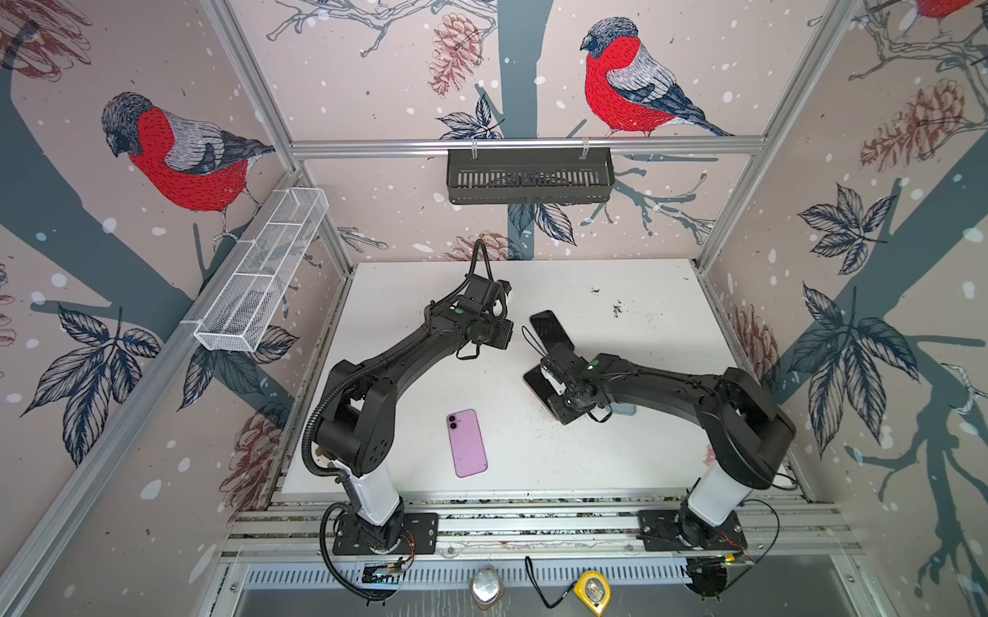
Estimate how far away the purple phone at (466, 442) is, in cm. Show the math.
Opposite edges: (459, 408), (472, 475)
Actual size ≈ 15.2 cm
Size in the image = √((472 - 459)² + (475 - 408)²) = 68 px
Focal length ≈ 370 px
Depth = focal length · actual size / size in the image = 370 · 15.2 / 68 = 82.7 cm
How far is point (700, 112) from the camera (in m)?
0.908
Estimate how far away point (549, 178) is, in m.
1.072
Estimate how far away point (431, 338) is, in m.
0.589
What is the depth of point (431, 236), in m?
1.198
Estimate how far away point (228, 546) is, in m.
0.747
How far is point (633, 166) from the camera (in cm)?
102.3
